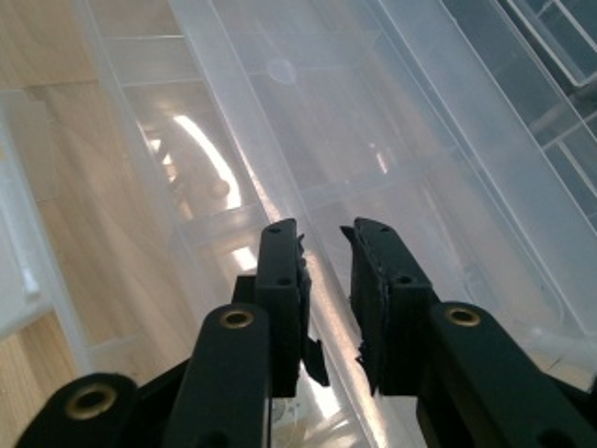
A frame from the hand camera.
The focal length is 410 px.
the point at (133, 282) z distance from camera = 0.260 metres.
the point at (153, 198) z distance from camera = 0.289 metres.
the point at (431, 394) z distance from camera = 0.073 metres.
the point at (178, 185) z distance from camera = 0.296 metres.
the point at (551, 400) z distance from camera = 0.052 metres.
